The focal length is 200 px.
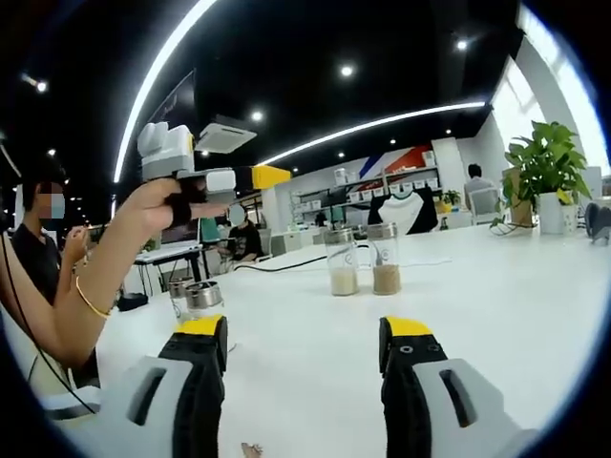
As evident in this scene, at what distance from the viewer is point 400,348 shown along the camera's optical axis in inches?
2.66

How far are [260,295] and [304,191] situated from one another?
18.237 feet

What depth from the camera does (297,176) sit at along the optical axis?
5.928 metres

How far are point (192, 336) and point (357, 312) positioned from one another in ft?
0.809

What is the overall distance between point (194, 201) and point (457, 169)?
5301mm

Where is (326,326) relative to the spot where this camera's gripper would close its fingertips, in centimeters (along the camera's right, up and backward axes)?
(2.0, -7.9, -12.4)

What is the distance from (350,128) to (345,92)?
898 mm

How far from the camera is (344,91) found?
2647 millimetres

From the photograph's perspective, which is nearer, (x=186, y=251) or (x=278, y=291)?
(x=278, y=291)

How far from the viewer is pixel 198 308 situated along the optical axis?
20.2 cm

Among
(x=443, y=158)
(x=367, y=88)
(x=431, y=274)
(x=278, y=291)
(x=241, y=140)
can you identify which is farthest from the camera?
(x=443, y=158)

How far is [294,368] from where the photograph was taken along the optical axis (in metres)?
0.169

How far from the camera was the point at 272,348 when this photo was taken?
8.32 inches

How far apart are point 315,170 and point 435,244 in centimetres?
544.7

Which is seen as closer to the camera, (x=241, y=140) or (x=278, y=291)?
(x=278, y=291)

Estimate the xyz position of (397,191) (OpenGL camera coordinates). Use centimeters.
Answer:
(235.5, 93.8, -456.4)

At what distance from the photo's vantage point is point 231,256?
224.2cm

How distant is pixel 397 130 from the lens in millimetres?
4075

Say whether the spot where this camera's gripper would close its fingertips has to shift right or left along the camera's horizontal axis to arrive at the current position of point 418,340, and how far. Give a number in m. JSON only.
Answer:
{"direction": "right", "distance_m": 0.042}

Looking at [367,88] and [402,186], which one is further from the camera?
[402,186]

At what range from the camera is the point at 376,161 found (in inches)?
199.82

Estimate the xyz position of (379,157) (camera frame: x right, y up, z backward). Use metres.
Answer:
(2.105, 1.955, -5.018)

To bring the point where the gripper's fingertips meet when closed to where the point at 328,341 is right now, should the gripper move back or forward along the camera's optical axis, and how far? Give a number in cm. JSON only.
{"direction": "forward", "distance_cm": 8.7}

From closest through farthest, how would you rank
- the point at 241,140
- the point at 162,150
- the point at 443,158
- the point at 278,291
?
the point at 162,150 → the point at 278,291 → the point at 241,140 → the point at 443,158

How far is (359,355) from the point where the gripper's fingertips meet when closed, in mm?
100

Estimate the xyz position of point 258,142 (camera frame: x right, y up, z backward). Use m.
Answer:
(-0.976, 1.897, -4.069)

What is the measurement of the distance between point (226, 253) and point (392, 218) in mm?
1852
